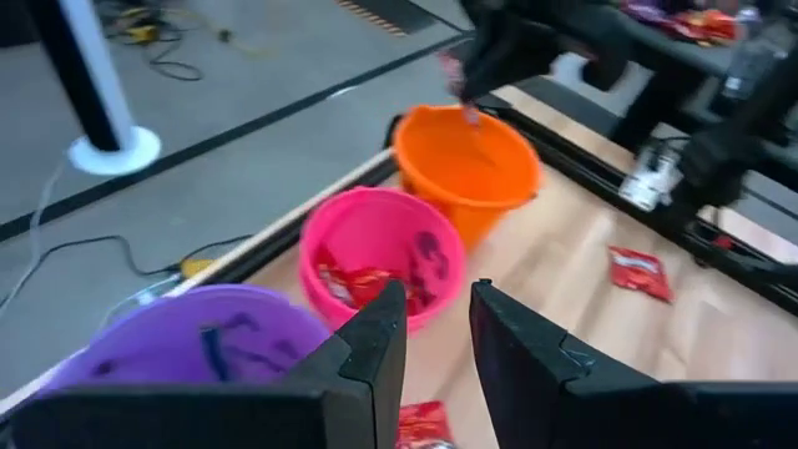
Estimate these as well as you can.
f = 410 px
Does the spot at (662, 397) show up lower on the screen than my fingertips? Yes.
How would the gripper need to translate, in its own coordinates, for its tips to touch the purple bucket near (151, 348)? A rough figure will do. Approximately 19cm left, 12cm down and 14cm forward.
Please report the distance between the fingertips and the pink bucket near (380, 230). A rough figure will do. The fingertips are 33cm from the pink bucket near (380, 230).
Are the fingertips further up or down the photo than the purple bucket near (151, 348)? The fingertips are further up in the photo.
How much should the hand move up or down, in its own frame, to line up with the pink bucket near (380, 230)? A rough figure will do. The up/down offset of the pink bucket near (380, 230) from the tool axis, in the tool frame, is 9cm down.
